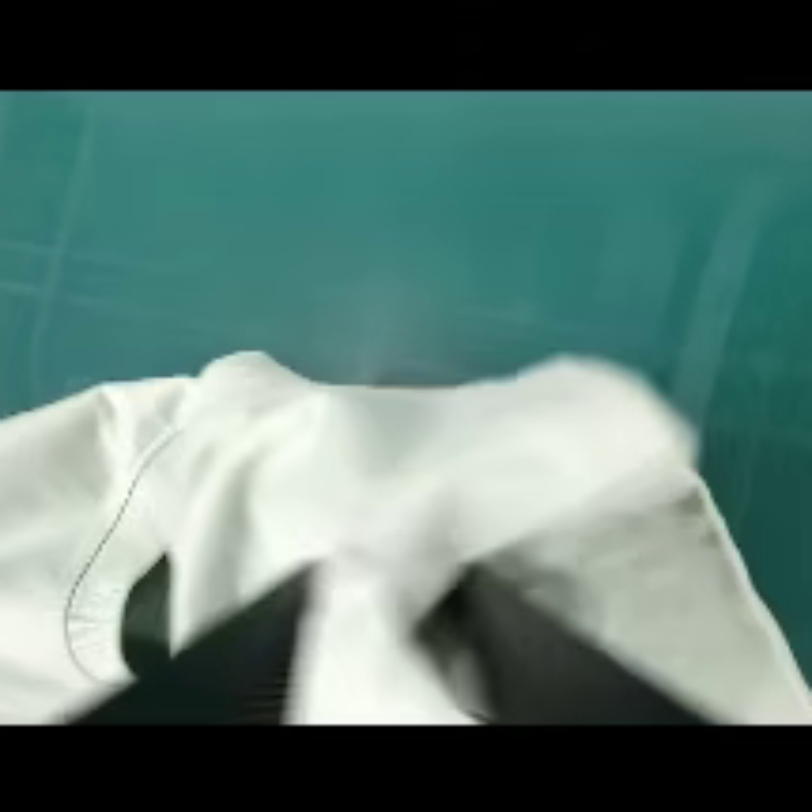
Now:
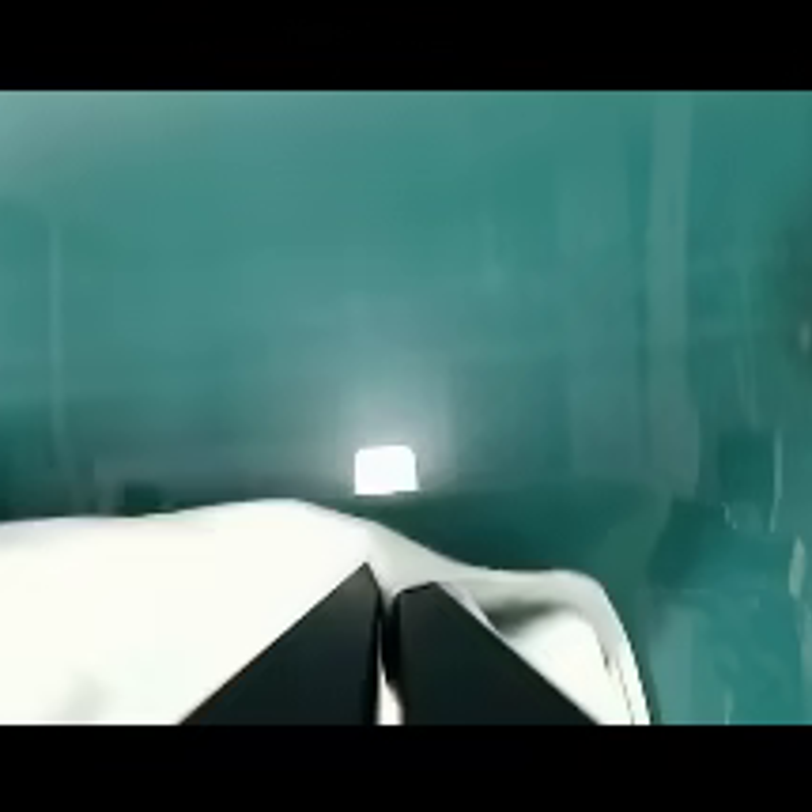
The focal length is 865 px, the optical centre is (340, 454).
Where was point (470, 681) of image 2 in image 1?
on the gripper
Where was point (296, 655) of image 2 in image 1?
on the gripper
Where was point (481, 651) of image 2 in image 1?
on the gripper
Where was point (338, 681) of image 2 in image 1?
on the gripper
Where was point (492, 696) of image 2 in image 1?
on the gripper
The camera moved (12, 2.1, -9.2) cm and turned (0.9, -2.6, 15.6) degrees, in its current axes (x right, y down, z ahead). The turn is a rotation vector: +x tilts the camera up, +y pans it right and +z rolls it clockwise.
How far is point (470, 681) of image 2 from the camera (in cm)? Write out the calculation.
Match in image 1: it moves with the camera, so can't triangulate
Estimated depth: about 11.8 cm
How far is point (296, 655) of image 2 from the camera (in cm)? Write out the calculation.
Match in image 1: it moves with the camera, so can't triangulate
Estimated depth: about 12.3 cm
